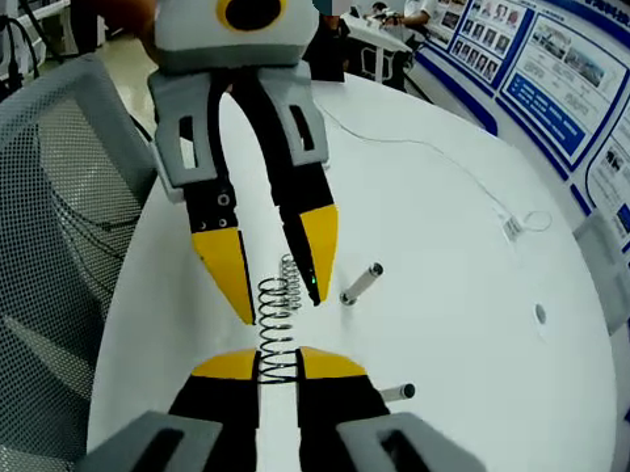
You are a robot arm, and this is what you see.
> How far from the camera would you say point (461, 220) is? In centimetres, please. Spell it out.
forty-one centimetres
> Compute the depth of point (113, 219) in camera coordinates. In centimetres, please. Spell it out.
twenty-four centimetres
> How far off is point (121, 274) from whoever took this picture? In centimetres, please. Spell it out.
twenty centimetres
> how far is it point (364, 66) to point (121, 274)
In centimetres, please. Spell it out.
two hundred forty-three centimetres
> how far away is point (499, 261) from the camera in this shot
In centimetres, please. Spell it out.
thirty-nine centimetres
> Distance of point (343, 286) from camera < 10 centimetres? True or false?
false
